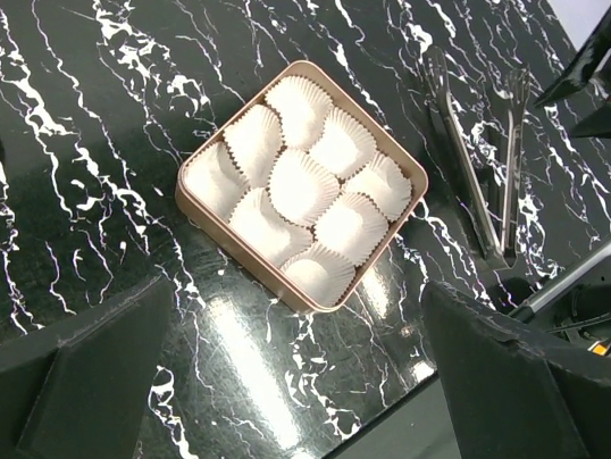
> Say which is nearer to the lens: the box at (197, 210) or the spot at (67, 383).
spot at (67, 383)
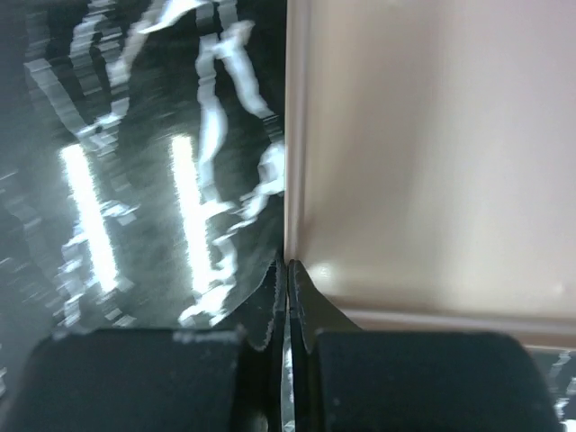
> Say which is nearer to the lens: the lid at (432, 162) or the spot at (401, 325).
lid at (432, 162)
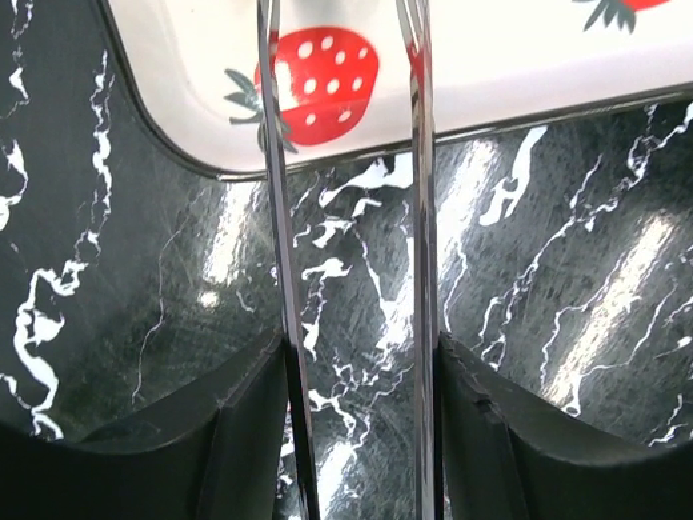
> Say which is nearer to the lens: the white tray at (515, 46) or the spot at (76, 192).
white tray at (515, 46)
